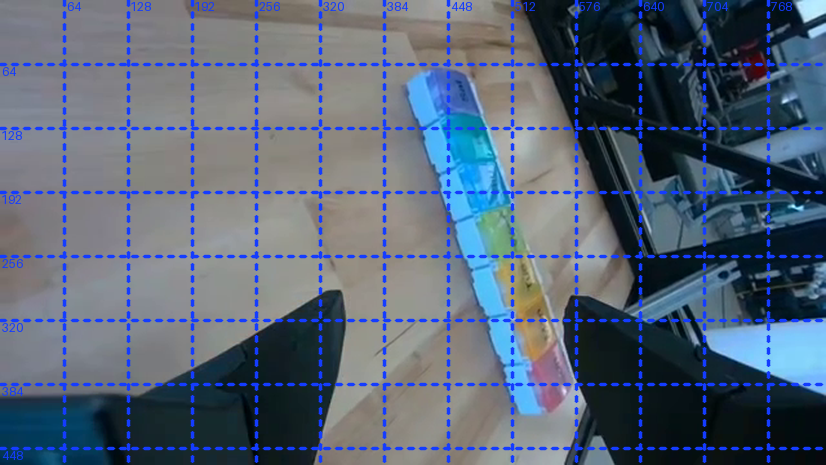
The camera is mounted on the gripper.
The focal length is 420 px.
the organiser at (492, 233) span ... 0.225 m
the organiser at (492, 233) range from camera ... 0.260 m
